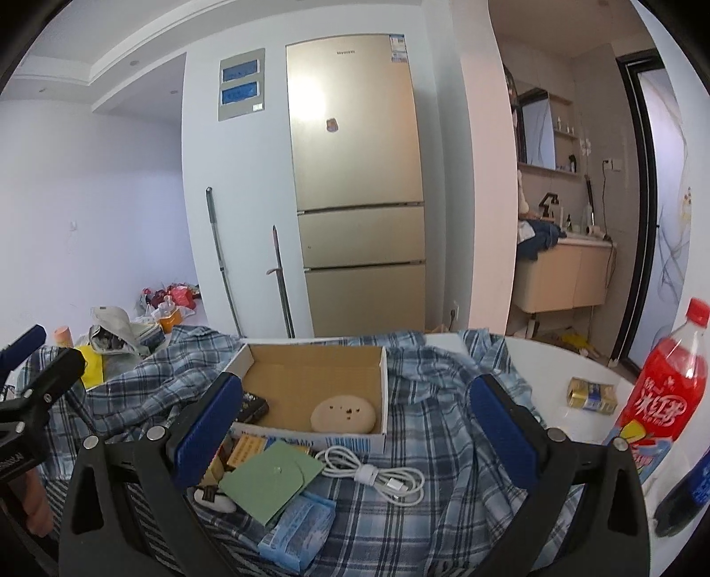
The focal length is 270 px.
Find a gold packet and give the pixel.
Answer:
[592, 393]

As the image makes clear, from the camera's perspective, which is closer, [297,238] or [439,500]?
[439,500]

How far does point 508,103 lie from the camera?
89.8 centimetres

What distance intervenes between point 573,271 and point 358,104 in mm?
1391

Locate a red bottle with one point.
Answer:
(675, 381)

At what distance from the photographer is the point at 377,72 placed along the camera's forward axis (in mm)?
841

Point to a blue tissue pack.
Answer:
(298,530)

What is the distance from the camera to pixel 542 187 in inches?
54.64

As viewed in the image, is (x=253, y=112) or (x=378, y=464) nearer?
(x=378, y=464)

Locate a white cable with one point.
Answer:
(381, 474)

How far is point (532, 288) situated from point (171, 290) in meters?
3.275

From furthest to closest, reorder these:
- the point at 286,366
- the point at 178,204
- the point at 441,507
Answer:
the point at 178,204
the point at 286,366
the point at 441,507

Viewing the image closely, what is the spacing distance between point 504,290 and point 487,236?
296 millimetres

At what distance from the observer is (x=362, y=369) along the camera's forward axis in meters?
0.435

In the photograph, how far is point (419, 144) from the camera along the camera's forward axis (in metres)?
0.956

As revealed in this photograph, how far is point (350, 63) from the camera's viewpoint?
2.716 ft

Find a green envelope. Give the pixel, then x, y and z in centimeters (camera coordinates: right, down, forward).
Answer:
[271,481], at (-8.1, 18.2, 21.5)

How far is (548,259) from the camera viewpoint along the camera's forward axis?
3.716 ft

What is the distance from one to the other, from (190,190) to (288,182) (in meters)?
0.720

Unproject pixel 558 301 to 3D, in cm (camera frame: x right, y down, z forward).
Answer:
(116.4, 3.0, 123.9)

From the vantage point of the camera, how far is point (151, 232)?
2501 mm

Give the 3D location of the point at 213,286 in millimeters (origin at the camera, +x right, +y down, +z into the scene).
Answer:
(-996, -70, 1752)
